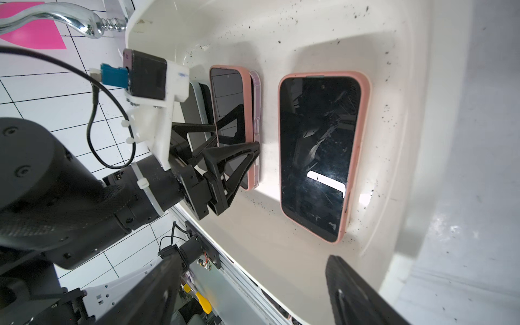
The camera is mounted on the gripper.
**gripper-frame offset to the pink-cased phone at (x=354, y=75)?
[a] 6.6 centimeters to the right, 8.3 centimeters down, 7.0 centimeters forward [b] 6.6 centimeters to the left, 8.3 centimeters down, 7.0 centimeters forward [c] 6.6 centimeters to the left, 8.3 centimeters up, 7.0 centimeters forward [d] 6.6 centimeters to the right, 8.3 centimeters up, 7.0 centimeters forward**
[d] 6.6 centimeters to the right, 8.3 centimeters up, 7.0 centimeters forward

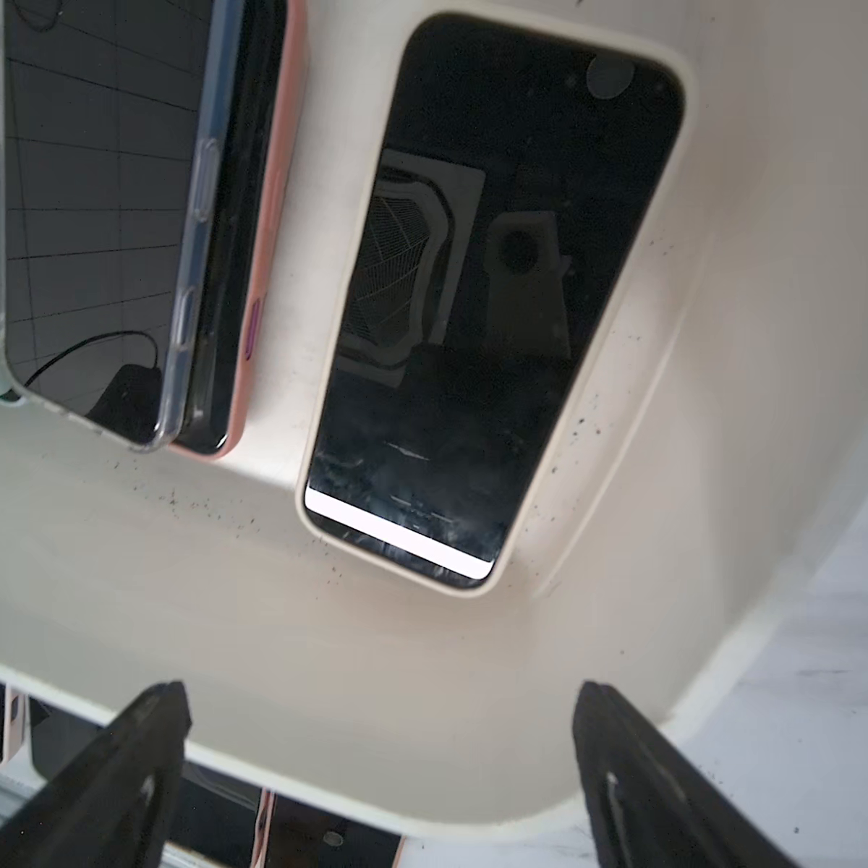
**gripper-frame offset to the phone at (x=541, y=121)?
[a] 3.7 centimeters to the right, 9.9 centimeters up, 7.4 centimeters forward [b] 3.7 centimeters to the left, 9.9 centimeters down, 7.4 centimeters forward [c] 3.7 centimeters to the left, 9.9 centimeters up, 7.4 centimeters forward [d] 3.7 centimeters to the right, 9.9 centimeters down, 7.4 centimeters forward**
[a] 3.7 centimeters to the right, 9.9 centimeters up, 7.4 centimeters forward

